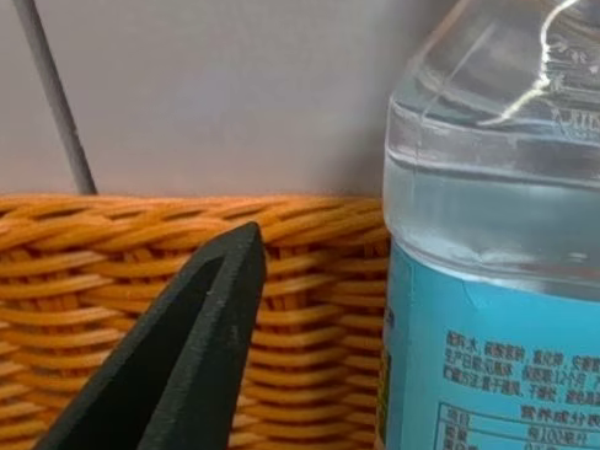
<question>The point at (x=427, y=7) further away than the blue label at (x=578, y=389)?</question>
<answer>yes</answer>
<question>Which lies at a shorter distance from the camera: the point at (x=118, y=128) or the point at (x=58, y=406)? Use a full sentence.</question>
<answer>The point at (x=118, y=128) and the point at (x=58, y=406) differ in depth, and the closer of them is the point at (x=118, y=128).</answer>
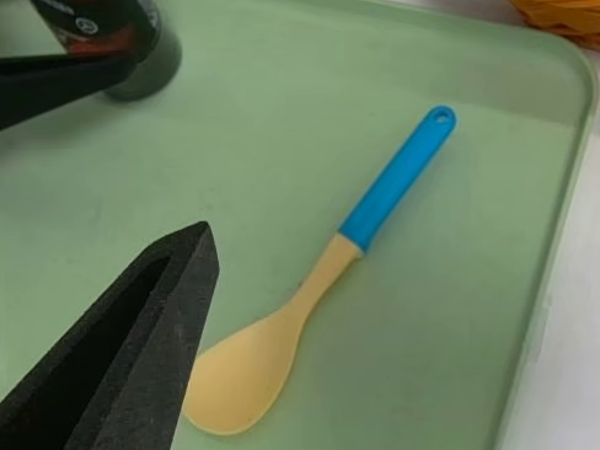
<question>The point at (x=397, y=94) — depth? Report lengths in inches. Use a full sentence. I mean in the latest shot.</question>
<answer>In camera coordinates, the point at (x=397, y=94) has a depth of 15.8 inches.</answer>
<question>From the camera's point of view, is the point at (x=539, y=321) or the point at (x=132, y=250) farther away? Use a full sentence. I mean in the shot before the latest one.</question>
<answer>Seen from the camera, of the point at (x=132, y=250) and the point at (x=539, y=321) the further one is the point at (x=132, y=250).</answer>
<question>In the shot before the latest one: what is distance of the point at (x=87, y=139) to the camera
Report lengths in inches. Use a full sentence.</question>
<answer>Looking through the camera, the point at (x=87, y=139) is about 6.7 inches away.</answer>
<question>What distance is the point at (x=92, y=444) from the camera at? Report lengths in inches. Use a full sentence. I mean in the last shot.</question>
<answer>The z-distance from the camera to the point at (x=92, y=444) is 3.2 inches.</answer>
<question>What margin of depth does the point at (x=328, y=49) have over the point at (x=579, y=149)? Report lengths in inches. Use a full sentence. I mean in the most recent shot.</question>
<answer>The distance from the camera to the point at (x=328, y=49) exceeds that to the point at (x=579, y=149) by 2.7 inches.</answer>
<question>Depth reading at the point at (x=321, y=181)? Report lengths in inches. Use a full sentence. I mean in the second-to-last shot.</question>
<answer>The estimated depth of the point at (x=321, y=181) from the camera is 6.9 inches.</answer>
